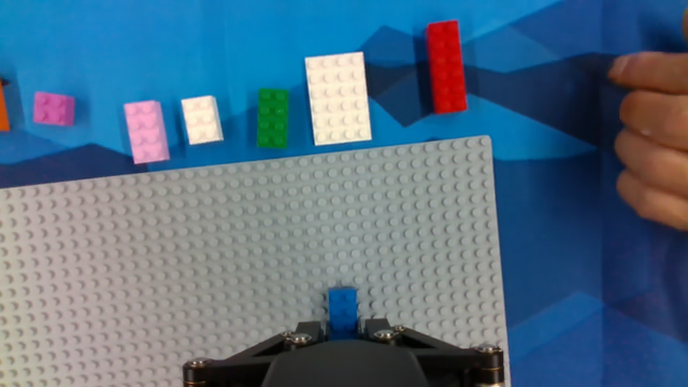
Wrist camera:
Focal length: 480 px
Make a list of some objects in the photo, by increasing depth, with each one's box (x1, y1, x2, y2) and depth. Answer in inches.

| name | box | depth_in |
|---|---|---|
| pink lego brick | [33, 91, 75, 126] | 10.3 |
| pink lego brick | [125, 101, 170, 164] | 10.4 |
| white lego brick | [182, 96, 224, 145] | 10.4 |
| red lego brick | [427, 20, 468, 114] | 10.4 |
| green lego brick | [257, 89, 288, 148] | 10.4 |
| orange lego brick | [0, 83, 10, 131] | 10.5 |
| white lego brick | [305, 53, 372, 145] | 10.6 |
| gray lego baseplate | [0, 137, 507, 387] | 11.0 |

